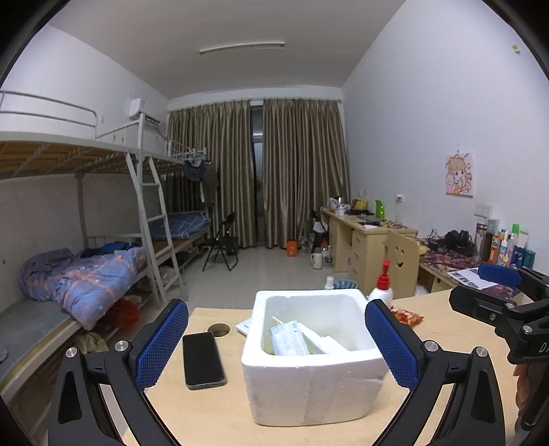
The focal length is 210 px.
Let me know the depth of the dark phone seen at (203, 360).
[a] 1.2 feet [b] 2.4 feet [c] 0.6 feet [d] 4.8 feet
a

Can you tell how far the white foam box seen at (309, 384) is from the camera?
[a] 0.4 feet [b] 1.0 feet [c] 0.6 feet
c

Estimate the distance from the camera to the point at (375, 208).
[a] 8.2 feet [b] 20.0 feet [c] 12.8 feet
a

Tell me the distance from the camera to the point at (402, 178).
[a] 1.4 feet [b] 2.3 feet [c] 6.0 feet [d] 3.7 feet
c

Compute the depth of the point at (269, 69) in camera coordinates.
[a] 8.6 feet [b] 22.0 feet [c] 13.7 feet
a

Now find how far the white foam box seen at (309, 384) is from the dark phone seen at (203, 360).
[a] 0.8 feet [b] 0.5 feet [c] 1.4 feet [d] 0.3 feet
a

